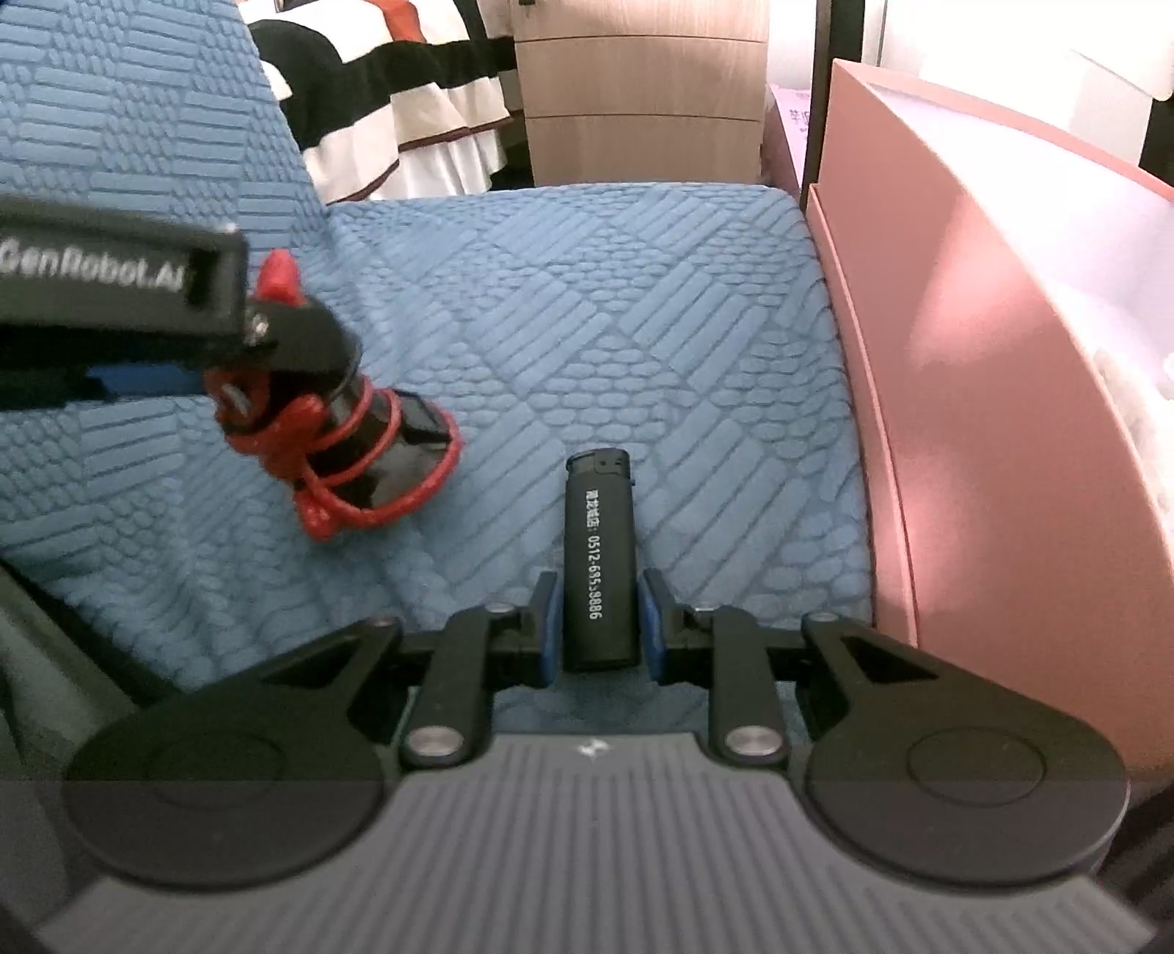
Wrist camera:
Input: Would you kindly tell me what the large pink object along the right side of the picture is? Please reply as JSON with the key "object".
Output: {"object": "box"}
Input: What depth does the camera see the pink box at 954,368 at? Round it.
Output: ~13 cm
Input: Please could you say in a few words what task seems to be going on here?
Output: Picking up a black lighter
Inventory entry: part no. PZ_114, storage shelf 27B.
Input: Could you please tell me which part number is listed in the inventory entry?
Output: PZ_114
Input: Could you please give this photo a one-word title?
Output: Gripping
